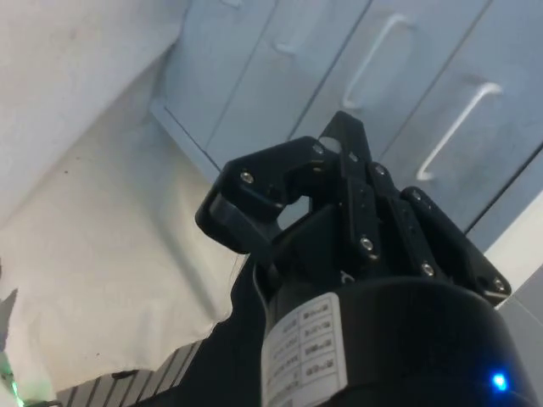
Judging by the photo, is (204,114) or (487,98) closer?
(487,98)

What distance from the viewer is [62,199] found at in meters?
0.553

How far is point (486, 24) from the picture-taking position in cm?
29.6

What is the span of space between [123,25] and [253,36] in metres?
0.115

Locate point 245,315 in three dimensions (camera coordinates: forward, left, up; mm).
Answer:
(1056, 57, -211)

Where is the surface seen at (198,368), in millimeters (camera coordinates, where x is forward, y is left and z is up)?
(1095, 159, -329)

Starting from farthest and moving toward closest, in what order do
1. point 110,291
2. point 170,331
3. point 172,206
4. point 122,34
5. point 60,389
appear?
point 170,331 → point 60,389 → point 110,291 → point 172,206 → point 122,34

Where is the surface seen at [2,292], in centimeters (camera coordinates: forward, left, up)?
(58.5, 30.4, -9.0)

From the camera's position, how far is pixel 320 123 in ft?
1.281

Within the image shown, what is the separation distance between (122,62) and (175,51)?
0.060 m

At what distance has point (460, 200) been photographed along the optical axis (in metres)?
0.317

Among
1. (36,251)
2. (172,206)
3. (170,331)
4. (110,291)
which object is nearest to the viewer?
(36,251)

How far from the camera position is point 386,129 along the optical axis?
0.349 metres

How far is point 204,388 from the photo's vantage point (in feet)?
3.588

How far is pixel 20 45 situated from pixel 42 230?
224 millimetres

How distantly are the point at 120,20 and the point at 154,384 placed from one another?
79.7cm

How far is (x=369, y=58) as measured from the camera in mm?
352

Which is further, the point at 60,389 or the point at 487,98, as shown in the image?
the point at 60,389

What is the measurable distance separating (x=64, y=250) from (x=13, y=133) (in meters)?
0.192

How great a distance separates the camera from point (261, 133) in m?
0.436

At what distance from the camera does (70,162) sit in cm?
52.6

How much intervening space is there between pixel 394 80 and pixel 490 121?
71 mm

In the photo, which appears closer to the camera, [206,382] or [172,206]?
[172,206]
